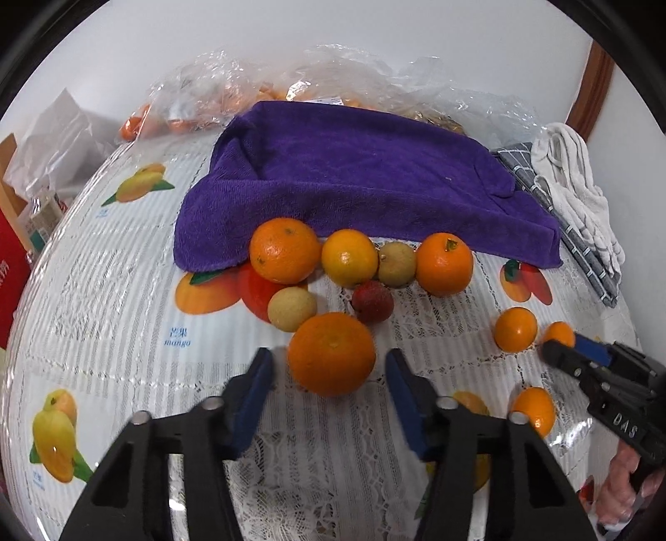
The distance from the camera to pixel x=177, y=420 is 0.07 metres.
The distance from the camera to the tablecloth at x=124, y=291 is 0.13 metres.
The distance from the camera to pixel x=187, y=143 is 0.24 metres.
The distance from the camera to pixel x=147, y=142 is 0.24 metres.
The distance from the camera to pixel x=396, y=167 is 0.25 metres.
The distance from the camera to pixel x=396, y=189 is 0.22 metres.
